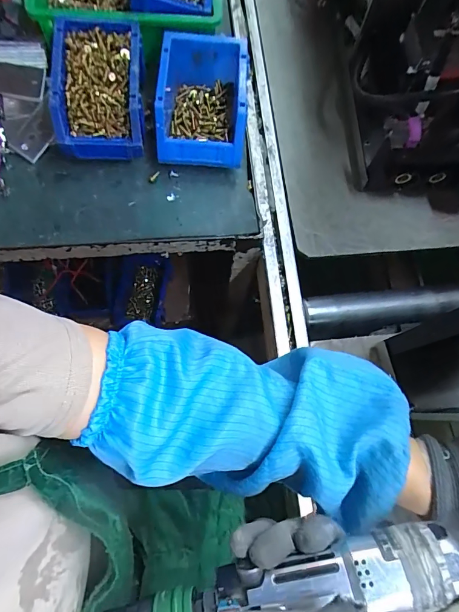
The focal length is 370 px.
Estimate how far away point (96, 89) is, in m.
0.439
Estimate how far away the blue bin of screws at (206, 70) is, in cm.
48.9
